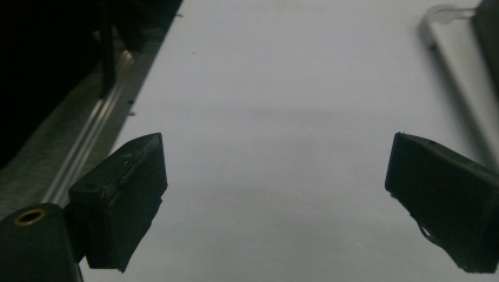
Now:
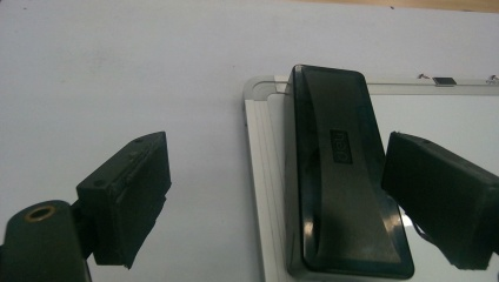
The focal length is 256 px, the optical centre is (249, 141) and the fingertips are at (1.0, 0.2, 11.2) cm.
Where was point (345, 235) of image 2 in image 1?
out of view
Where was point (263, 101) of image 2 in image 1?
[446, 24]
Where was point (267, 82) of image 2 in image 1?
[449, 10]
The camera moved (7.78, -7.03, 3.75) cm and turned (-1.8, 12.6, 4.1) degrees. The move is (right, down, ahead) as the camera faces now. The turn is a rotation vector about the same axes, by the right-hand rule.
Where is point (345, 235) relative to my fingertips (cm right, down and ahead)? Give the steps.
Match in image 1: out of view, so can't triangulate
Depth ~ 11.8 cm
Right of the camera = (x - centre x) * depth / focal length = (345 - 249) * 11.8 / 256 = 4.4 cm
Down from the camera = (y - centre y) * depth / focal length = (235 - 141) * 11.8 / 256 = 4.3 cm
From the fingertips = (right, down, depth) - fingertips = (4.4, 4.3, 11.8) - (1.0, 0.2, 11.2) = (3.4, 4.1, 0.6) cm
Between the fingers? no
